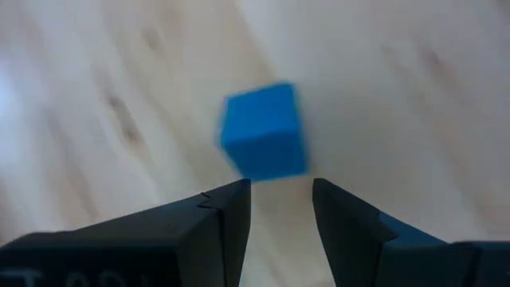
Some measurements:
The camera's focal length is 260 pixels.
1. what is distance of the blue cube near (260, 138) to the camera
Estimated at 4 inches.
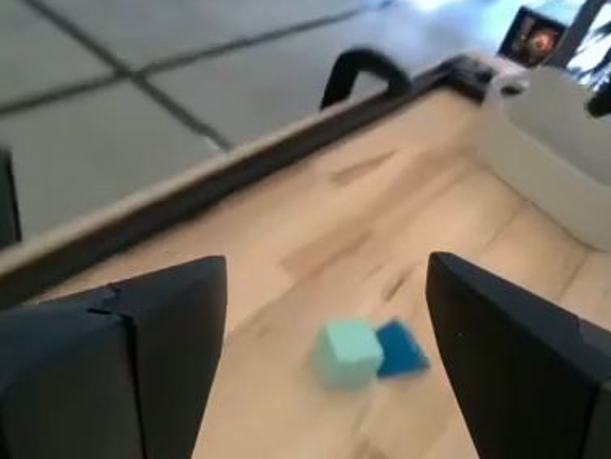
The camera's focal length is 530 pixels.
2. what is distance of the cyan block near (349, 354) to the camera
Estimated at 12 inches.
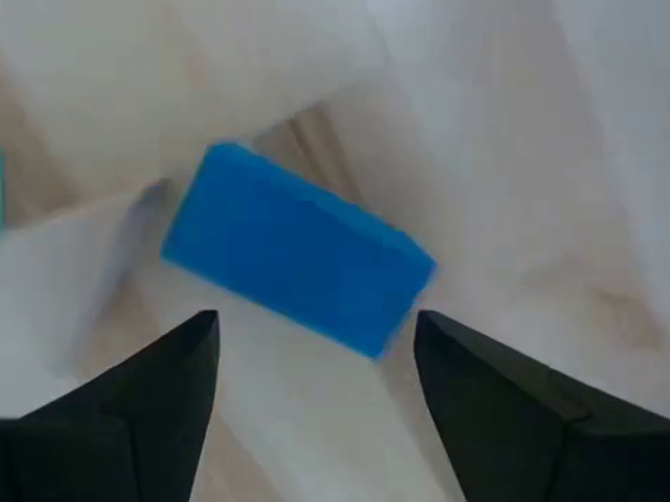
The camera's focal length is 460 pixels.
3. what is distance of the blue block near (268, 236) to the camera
Estimated at 4 inches.
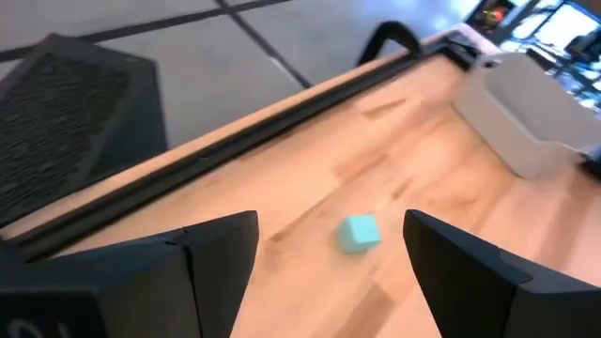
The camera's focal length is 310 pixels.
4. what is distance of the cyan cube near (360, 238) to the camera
Estimated at 12 inches.
